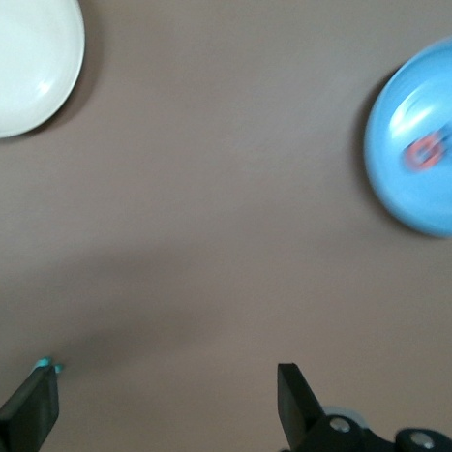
Because of the blue plate at (433,135), which side of the frame is the safe lane, left or right?
Options: right | left
left
If I poke the blue plate at (433,135) on its left side, will it slide toward the centre of the photo?
Options: no | yes
no
